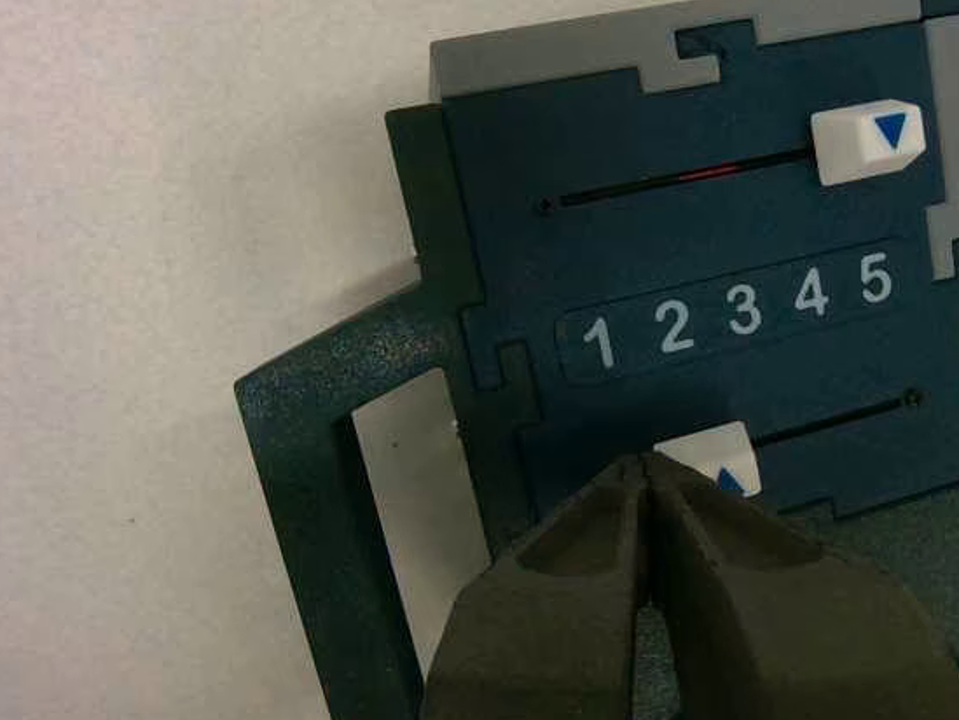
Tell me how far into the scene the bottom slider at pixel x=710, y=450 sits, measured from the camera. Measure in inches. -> 5.8 inches
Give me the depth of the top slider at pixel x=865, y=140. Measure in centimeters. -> 13.7 centimeters
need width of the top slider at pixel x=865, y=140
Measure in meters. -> 0.013 meters
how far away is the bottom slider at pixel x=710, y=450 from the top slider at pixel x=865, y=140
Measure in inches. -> 2.5 inches
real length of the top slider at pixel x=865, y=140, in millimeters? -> 20 millimeters
